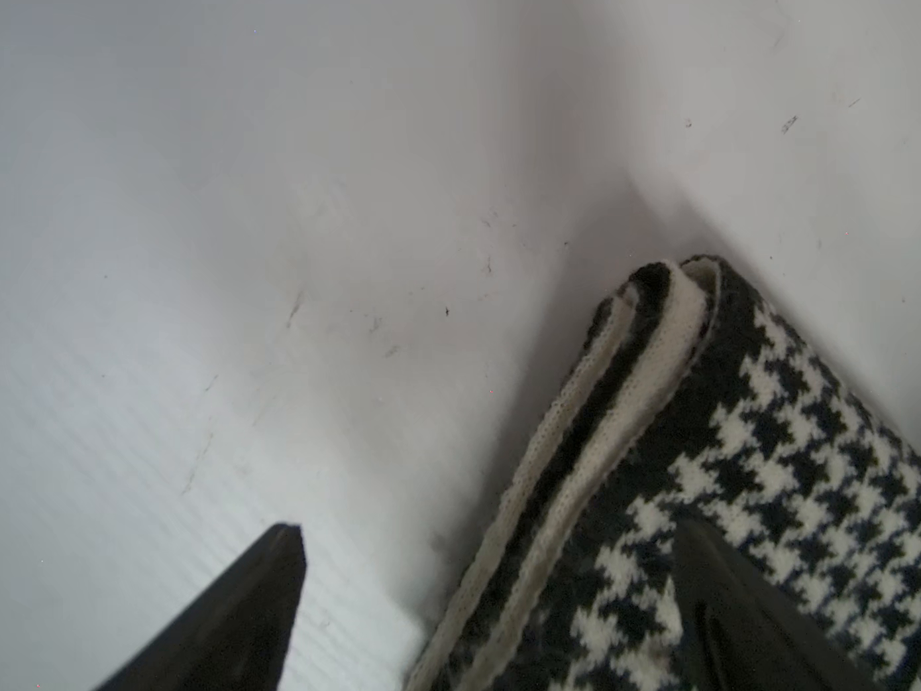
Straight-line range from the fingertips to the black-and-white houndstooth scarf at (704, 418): eight centimetres.
